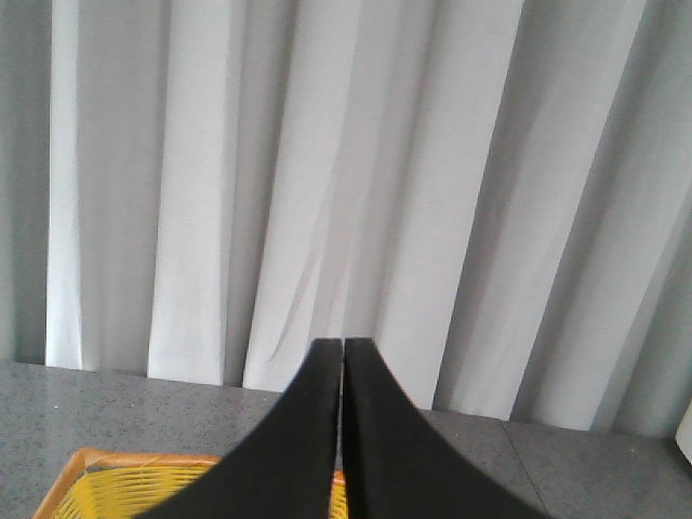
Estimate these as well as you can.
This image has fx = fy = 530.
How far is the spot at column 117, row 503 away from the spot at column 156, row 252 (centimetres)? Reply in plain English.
My estimate is 31.2 centimeters.
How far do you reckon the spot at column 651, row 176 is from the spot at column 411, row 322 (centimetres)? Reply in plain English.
36.2 centimeters or so.
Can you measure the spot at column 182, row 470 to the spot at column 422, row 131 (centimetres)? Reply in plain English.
Around 46.3 centimeters.
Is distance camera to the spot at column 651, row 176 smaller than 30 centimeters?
no
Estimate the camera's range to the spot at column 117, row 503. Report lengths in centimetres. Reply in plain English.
Maybe 50.7 centimeters.
